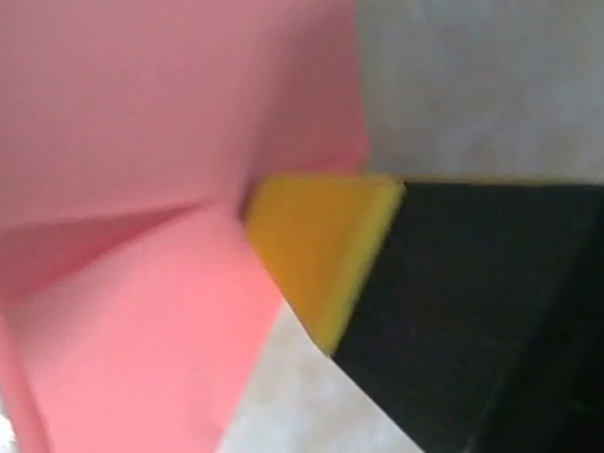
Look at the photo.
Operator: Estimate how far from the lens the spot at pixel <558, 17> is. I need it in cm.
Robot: 21.0 cm
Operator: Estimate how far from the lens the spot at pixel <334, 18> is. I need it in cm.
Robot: 15.3 cm
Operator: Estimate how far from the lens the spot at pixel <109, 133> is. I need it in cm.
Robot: 12.4 cm
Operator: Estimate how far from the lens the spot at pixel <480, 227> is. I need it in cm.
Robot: 11.3 cm
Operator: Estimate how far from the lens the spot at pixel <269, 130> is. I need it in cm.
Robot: 14.8 cm
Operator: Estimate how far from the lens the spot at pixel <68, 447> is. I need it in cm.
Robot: 13.2 cm
